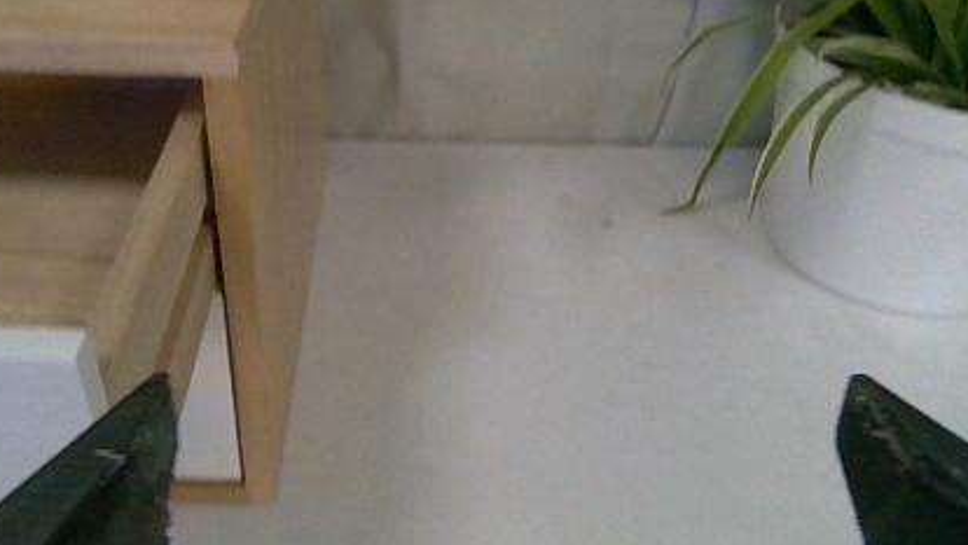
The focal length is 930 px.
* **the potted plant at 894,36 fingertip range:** 16.8 in
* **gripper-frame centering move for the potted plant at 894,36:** right by 8.8 in, then down by 3.6 in
